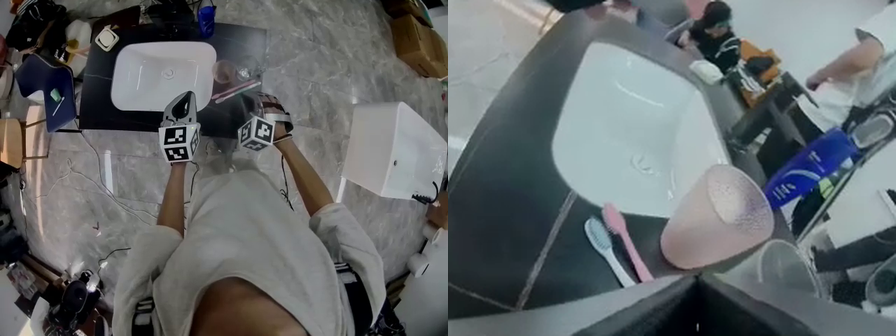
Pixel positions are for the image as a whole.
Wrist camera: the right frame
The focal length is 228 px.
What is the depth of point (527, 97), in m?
0.238
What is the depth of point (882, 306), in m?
1.114
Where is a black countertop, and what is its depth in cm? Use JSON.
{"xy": [494, 218], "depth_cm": 14.6}
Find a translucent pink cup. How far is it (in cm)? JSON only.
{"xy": [716, 218], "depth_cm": 17.4}
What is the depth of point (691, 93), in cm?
60.3
